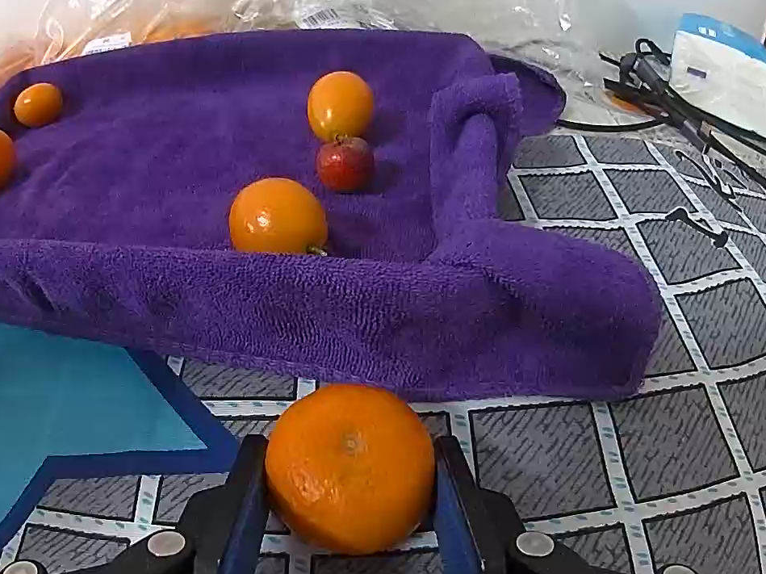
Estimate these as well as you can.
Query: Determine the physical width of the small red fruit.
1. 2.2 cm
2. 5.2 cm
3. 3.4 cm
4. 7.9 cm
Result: 1.
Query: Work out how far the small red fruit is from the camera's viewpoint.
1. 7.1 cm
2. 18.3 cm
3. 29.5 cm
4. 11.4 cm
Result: 2.
